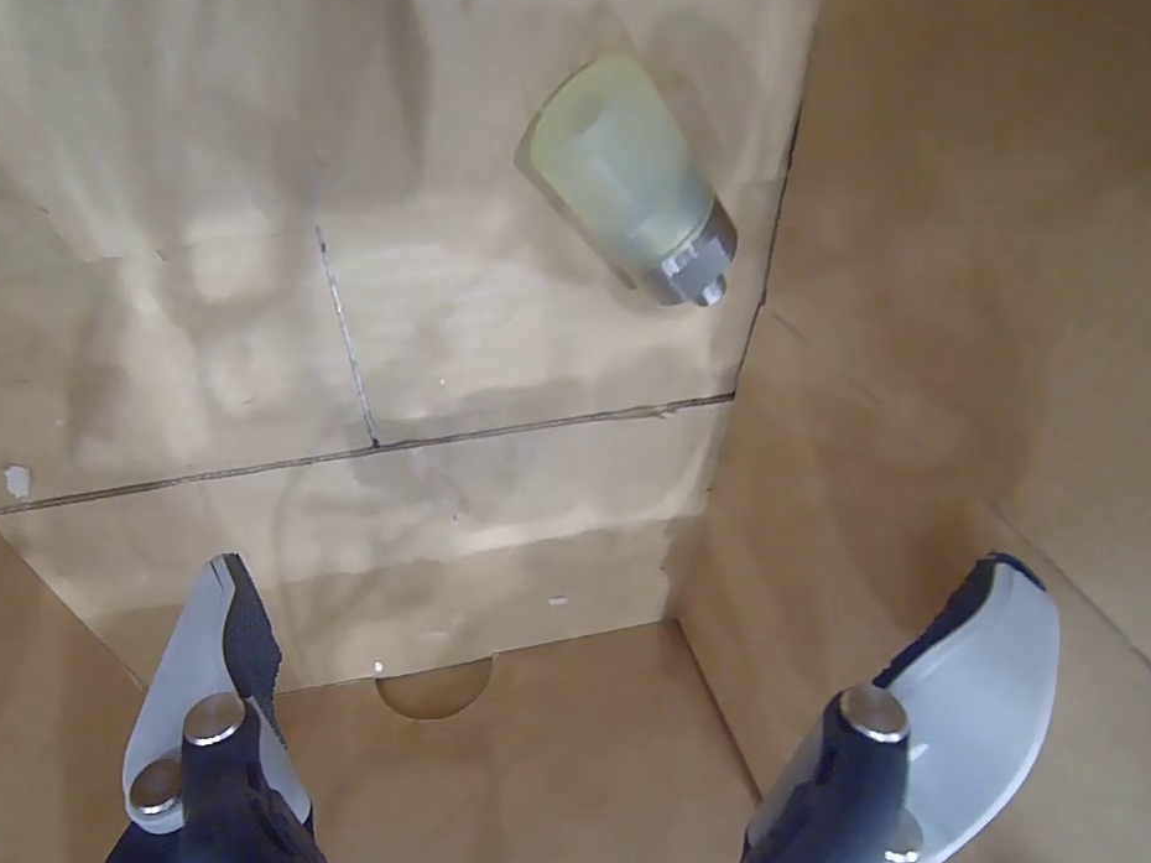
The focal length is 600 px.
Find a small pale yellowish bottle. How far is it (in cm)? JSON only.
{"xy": [628, 191], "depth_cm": 13.3}
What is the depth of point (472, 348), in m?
0.16
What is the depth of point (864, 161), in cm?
12.2
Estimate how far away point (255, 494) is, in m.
0.18
